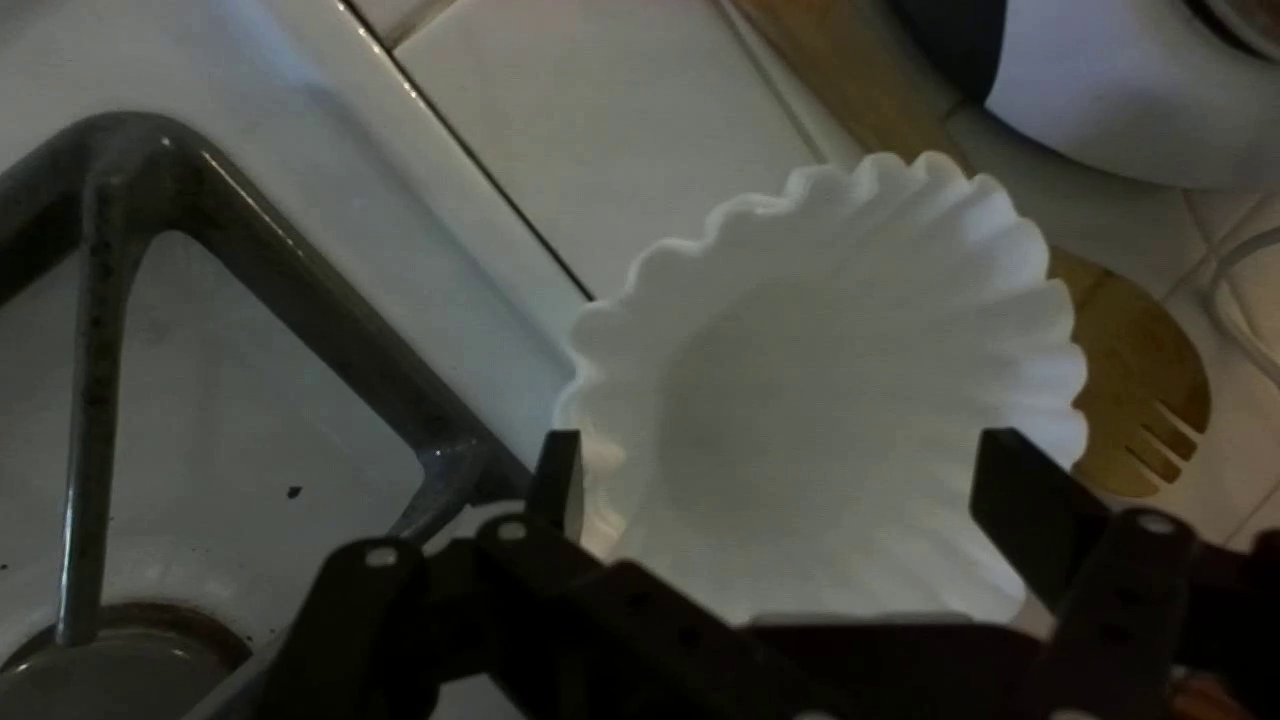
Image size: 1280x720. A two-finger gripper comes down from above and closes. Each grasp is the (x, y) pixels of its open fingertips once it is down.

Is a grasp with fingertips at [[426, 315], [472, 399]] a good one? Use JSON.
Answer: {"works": false, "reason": "misses"}

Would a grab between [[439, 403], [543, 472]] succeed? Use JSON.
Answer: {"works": false, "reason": "slips"}

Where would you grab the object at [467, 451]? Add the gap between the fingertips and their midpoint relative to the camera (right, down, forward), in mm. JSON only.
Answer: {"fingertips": [[400, 445], [500, 520]], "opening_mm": 35, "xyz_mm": [-53, 32, 201]}

